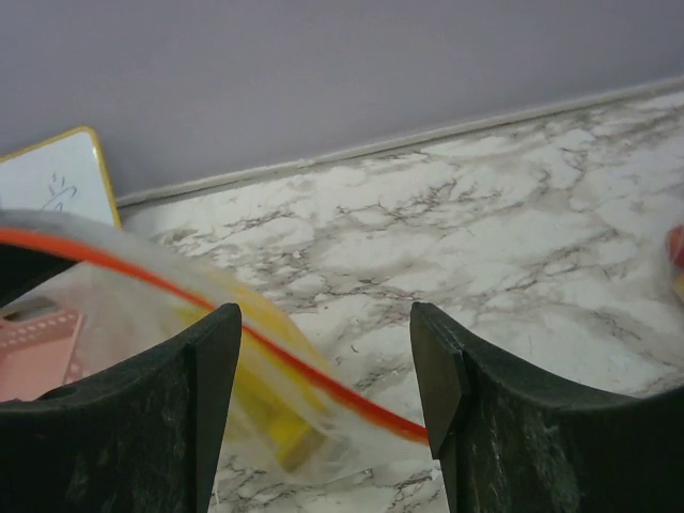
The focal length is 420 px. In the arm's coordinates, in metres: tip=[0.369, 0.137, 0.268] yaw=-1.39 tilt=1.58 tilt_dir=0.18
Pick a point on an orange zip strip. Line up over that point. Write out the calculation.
Orange zip strip: at (27, 239)
Where the gripper would land: (421, 473)
Gap right in the picture ≈ -0.150 m
Gap up in the picture ≈ 0.059 m
Picture right, in the arm's axes = (cos(yaw), sin(yaw)) = (cos(-1.39), sin(-1.39)) = (0.180, -0.984)
Picture up, in the arm's axes = (-sin(yaw), cos(yaw)) = (0.984, 0.180)
Move = gap right × picture right + gap up × picture up = -0.150 × (0.180, -0.984) + 0.059 × (0.984, 0.180) = (0.031, 0.158) m
New position = tip + move = (0.369, 0.137) + (0.031, 0.158) = (0.400, 0.295) m
Length of the move = √(0.031² + 0.158²) = 0.161 m
Lined up already (within 0.02 m)? 0.161 ≥ 0.02, so no
